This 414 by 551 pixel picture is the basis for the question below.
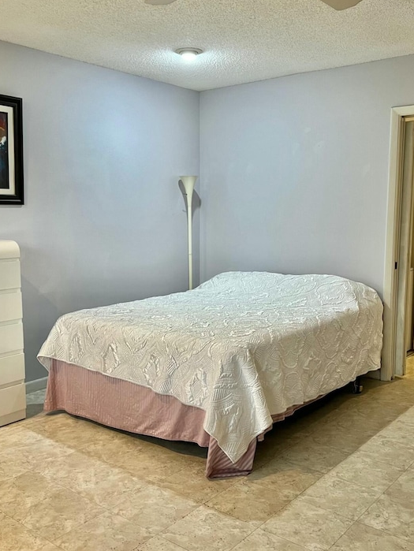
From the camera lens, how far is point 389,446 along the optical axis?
304 centimetres

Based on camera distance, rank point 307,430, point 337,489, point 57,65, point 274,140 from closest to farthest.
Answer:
1. point 337,489
2. point 307,430
3. point 57,65
4. point 274,140

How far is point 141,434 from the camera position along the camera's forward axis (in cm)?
319

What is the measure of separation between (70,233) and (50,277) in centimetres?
38

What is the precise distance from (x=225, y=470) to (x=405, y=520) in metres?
0.86

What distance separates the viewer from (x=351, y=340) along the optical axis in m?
3.60

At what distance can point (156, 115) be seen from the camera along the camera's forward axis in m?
4.72

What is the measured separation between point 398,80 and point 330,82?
0.56 m

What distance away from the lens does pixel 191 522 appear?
2299 mm

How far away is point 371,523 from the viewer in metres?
2.28

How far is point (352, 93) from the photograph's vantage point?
416 centimetres

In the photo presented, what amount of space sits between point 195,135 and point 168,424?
121 inches

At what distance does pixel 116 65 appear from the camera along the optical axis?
4181 millimetres

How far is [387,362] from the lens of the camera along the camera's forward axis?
4.17 metres

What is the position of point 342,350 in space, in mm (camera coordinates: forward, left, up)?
(3497, -886, -489)

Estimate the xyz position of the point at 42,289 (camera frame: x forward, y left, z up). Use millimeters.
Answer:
(3950, 1200, -103)

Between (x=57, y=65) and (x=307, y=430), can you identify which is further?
(x=57, y=65)

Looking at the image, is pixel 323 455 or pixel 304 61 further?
pixel 304 61

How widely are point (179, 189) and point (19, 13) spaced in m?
2.22

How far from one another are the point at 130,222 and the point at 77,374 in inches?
63.3

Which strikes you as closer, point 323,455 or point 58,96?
point 323,455

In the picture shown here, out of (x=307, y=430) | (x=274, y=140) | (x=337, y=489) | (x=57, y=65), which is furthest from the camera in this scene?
(x=274, y=140)

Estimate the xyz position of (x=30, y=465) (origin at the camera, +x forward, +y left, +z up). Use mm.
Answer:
(2843, 926, -996)
